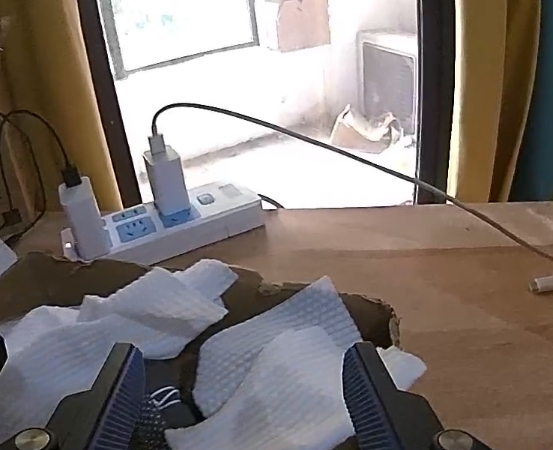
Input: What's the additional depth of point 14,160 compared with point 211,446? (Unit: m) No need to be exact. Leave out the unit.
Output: 0.27
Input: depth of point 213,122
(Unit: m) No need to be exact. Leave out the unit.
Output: 2.19
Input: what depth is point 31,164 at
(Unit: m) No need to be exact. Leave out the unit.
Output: 0.46
